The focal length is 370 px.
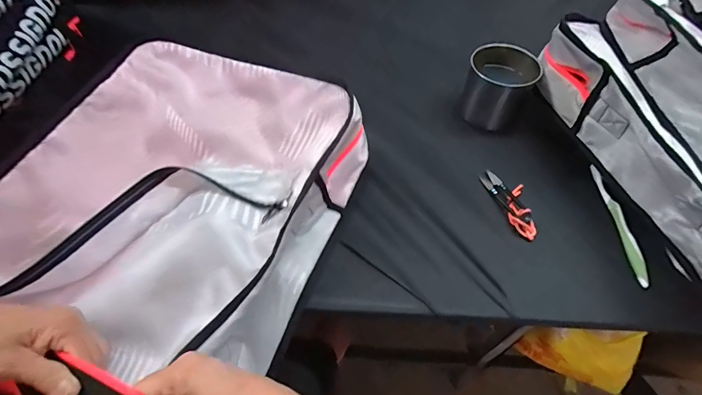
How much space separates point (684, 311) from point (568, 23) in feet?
1.26

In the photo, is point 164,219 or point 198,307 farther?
point 164,219

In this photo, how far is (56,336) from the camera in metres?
0.31

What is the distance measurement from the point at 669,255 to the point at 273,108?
1.727ft

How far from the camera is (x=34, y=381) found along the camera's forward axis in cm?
29.1

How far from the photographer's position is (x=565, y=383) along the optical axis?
955 mm

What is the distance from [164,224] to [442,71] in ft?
1.95

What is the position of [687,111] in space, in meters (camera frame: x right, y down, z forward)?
(0.374, -0.096, 0.415)

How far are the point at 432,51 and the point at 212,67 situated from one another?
420mm

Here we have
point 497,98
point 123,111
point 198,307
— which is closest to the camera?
point 198,307

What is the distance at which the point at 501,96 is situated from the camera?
0.56 m

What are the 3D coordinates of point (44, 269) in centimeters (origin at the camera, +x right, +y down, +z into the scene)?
(-31.4, 7.4, 38.3)

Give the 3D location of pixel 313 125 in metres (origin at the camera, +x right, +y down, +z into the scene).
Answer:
(-0.045, -0.088, 0.455)

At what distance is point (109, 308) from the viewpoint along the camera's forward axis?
379 millimetres

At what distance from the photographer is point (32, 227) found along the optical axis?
0.42 m

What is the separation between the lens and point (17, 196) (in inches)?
16.62

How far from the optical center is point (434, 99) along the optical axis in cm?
79.1

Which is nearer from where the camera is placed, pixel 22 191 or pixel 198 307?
pixel 198 307

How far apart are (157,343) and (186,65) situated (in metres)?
0.36

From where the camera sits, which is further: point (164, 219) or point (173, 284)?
point (164, 219)

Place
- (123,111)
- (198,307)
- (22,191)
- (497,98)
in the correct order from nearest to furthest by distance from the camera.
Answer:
(198,307) → (22,191) → (123,111) → (497,98)

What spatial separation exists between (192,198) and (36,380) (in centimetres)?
21.5

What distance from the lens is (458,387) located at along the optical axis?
1.03 metres
